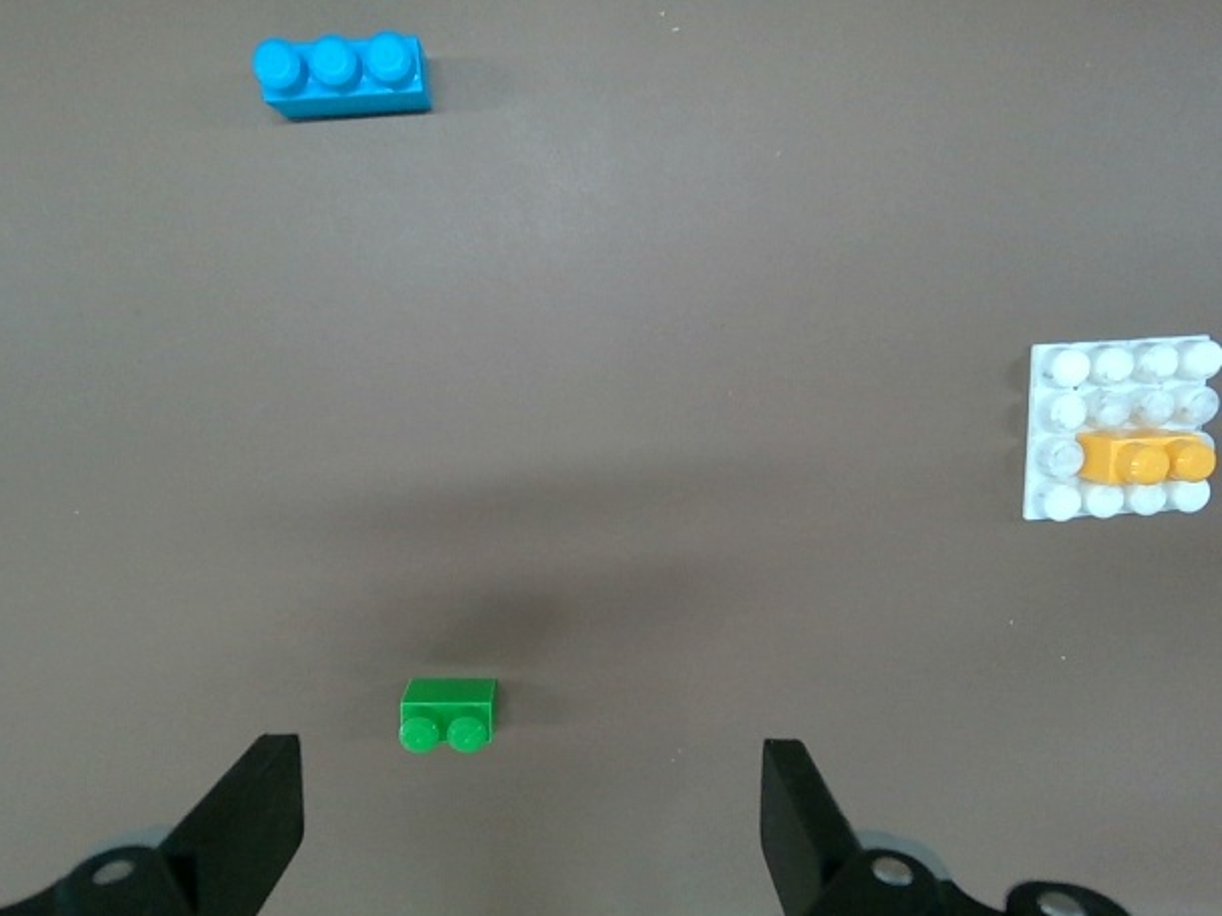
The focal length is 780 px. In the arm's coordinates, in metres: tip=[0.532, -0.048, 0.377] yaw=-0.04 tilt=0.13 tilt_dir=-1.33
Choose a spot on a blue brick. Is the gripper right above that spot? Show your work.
Blue brick: pixel (341, 77)
Spot straight below the gripper: (549, 434)
Offset right in the image ≈ -0.114 m
Offset up in the image ≈ 0.222 m
Image right, in the arm's axes = (cos(yaw), sin(yaw)) = (cos(-0.04), sin(-0.04)) = (0.999, -0.040)
Image up, in the arm's axes = (-sin(yaw), cos(yaw)) = (0.040, 0.999)
Move = offset right * image right + offset up * image up = -0.114 * (0.999, -0.040) + 0.222 * (0.040, 0.999) = (-0.105, 0.226) m
Target = tip + move = (0.532, -0.048) + (-0.105, 0.226) = (0.427, 0.178) m
Distance to move = sqrt((-0.105)^2 + 0.226^2) = 0.249 m
Lined up (within 0.02 m)? 0.249 >= 0.02, so no
